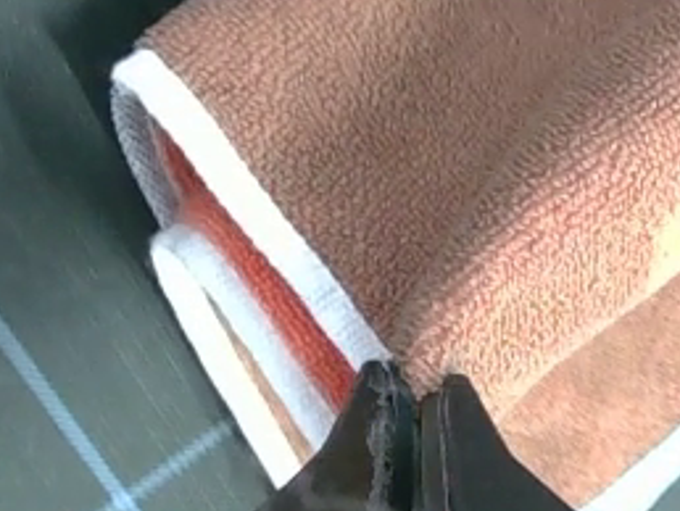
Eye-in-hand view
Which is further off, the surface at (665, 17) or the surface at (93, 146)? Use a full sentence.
Of the surface at (665, 17) and the surface at (93, 146), the more remote from the camera is the surface at (93, 146).

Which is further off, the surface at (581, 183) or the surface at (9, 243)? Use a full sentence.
Of the surface at (581, 183) and the surface at (9, 243), the more remote from the camera is the surface at (9, 243).

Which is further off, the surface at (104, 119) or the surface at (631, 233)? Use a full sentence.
Of the surface at (104, 119) and the surface at (631, 233), the more remote from the camera is the surface at (104, 119).

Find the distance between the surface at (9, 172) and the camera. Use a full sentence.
The surface at (9, 172) lies at roughly 7.0 inches from the camera.

